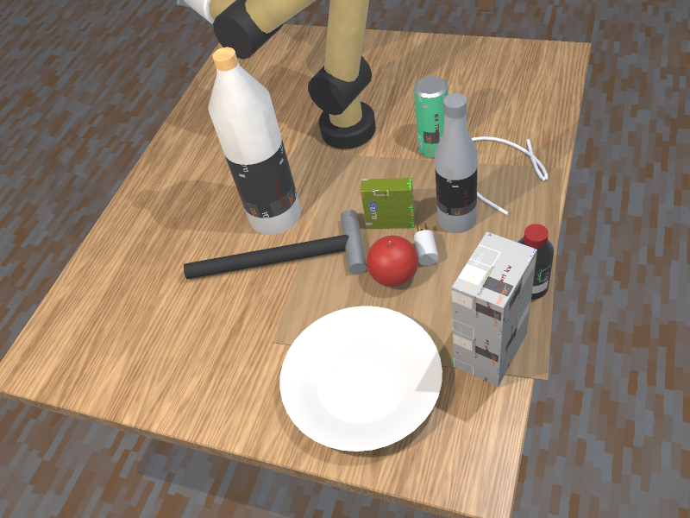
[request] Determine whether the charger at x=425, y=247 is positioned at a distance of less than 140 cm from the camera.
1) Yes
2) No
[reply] 1
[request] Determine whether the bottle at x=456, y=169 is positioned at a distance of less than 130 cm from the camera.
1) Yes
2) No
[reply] 1
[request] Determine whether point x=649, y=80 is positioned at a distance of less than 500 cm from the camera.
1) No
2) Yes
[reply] 2
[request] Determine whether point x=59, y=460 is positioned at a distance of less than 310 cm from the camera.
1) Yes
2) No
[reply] 1
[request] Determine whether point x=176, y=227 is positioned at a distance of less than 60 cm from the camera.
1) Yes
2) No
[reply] 2
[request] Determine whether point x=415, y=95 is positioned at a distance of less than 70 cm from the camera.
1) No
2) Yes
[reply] 1
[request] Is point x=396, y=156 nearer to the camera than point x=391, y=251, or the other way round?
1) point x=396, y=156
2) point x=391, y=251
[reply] 2
